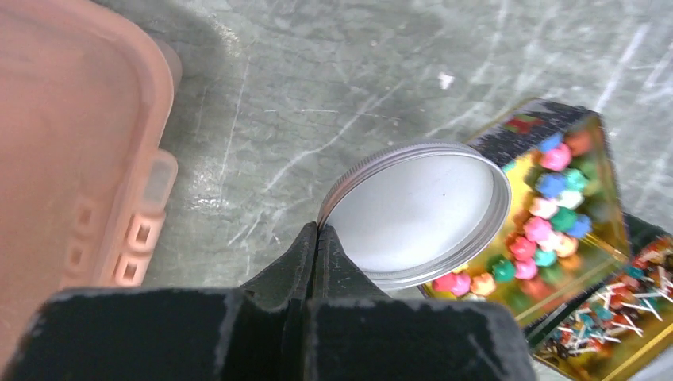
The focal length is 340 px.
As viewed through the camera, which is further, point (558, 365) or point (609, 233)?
point (558, 365)

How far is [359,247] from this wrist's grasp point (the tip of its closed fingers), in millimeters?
19

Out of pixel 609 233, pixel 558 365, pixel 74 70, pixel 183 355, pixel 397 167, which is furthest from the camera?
pixel 558 365

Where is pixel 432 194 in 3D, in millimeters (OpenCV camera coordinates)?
(40, 1, 142)

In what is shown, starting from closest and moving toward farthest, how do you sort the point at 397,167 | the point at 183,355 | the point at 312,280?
the point at 183,355, the point at 312,280, the point at 397,167

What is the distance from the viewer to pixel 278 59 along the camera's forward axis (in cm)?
22.7

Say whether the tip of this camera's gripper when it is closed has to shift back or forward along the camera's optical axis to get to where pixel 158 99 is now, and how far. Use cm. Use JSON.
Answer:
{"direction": "back", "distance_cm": 3.0}

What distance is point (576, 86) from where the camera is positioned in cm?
28.1

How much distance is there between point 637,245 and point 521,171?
128 mm

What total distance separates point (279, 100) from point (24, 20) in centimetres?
14.8

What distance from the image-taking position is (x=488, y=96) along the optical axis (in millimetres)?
269

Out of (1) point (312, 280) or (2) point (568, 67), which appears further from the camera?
(2) point (568, 67)

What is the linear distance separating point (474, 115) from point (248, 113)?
0.175 meters

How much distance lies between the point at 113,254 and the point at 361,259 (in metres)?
0.105

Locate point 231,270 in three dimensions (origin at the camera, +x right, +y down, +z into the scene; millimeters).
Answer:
(-88, 65, 288)

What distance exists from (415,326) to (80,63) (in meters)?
0.250

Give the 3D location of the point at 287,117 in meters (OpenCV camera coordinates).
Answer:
(-0.034, -0.053, 0.245)

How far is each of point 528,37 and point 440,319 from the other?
29.0 centimetres

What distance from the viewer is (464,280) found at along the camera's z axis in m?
0.324

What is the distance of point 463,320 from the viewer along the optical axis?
3.3 cm

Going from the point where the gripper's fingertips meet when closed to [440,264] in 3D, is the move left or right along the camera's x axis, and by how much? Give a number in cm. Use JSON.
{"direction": "right", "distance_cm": 5.7}

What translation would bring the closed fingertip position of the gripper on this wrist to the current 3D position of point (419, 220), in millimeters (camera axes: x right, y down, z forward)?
(43, -5, 1)

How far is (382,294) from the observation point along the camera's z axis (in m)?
0.076

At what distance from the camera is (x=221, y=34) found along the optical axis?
21.5 centimetres

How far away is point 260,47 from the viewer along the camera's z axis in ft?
0.729

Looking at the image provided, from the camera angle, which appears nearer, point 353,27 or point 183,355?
point 183,355

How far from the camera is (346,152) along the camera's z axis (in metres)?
0.264
